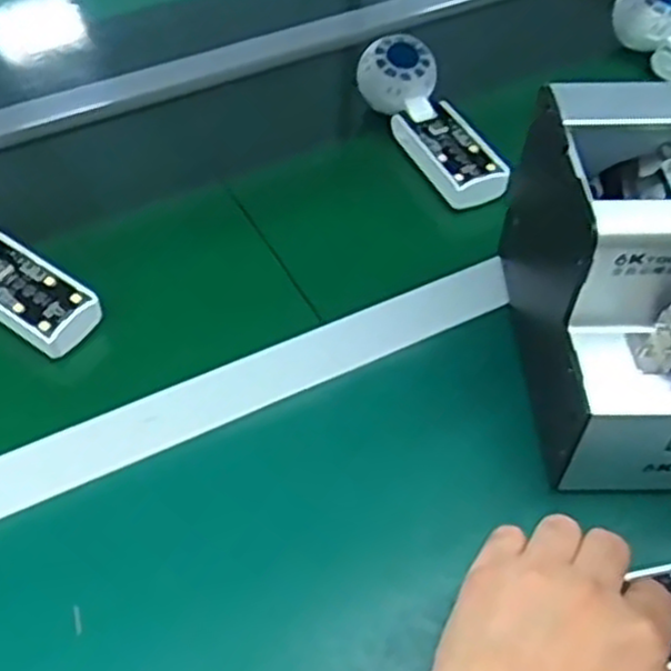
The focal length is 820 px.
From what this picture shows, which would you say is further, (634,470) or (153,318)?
(153,318)

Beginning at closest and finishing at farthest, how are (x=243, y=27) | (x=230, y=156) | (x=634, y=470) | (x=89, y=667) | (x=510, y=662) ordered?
(x=510, y=662) < (x=89, y=667) < (x=634, y=470) < (x=230, y=156) < (x=243, y=27)

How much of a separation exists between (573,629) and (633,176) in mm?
263

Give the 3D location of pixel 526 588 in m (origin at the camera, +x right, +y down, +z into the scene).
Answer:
(0.076, 0.102, 0.342)

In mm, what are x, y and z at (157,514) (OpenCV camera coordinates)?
(-94, 94, 428)

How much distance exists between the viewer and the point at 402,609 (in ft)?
1.378

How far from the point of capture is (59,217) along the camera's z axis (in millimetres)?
725

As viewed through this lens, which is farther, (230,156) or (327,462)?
(230,156)

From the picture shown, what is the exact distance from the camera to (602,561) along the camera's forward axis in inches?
14.24

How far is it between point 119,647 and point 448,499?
0.189m

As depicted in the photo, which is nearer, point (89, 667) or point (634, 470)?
point (89, 667)

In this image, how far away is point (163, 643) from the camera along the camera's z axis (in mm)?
407

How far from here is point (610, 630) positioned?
32.5cm

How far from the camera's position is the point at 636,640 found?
1.058 ft

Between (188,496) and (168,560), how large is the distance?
3.3 centimetres

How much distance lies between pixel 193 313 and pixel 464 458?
26.4 centimetres

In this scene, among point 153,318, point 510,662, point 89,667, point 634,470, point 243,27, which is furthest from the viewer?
point 243,27

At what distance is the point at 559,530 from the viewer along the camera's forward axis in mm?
372

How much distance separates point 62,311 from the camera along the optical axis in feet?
1.672

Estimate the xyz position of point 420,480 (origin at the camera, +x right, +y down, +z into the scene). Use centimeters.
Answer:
(4.7, 8.0, 46.5)

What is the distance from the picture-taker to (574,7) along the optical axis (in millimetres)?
839

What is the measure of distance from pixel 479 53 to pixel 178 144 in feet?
1.329

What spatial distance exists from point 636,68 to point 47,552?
645 millimetres
